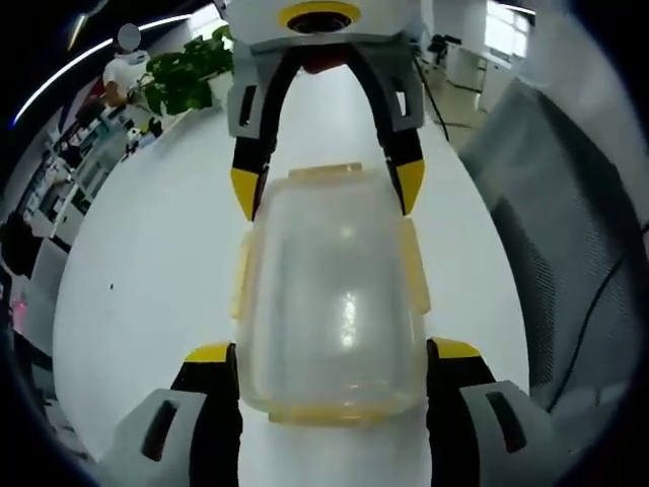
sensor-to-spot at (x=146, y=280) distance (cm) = 22
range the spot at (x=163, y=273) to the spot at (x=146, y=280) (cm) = 4
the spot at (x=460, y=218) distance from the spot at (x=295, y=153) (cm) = 25
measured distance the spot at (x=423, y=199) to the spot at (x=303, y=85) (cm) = 52
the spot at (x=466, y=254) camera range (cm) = 20
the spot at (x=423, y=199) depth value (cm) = 24
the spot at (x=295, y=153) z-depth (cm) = 31
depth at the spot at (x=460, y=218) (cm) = 22
